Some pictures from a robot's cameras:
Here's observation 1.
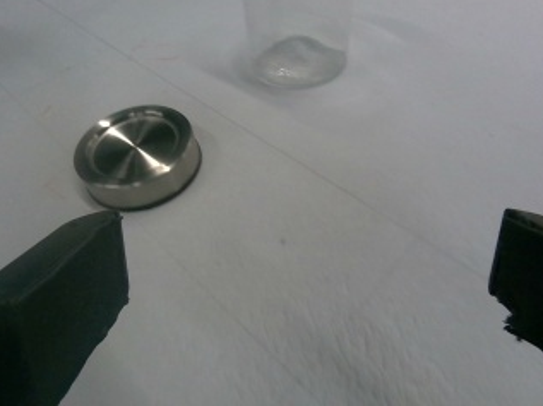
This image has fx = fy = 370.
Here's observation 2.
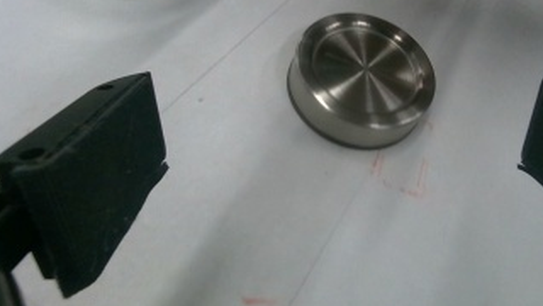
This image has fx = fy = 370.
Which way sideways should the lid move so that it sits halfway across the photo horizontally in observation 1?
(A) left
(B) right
B
